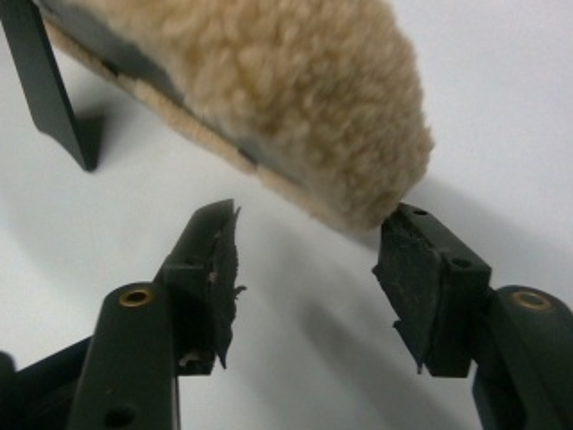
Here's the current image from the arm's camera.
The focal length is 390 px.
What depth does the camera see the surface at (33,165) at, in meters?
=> 0.184
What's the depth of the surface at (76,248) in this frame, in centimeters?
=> 16.0
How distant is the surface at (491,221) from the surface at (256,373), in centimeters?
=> 10.1
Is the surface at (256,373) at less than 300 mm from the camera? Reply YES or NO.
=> YES.
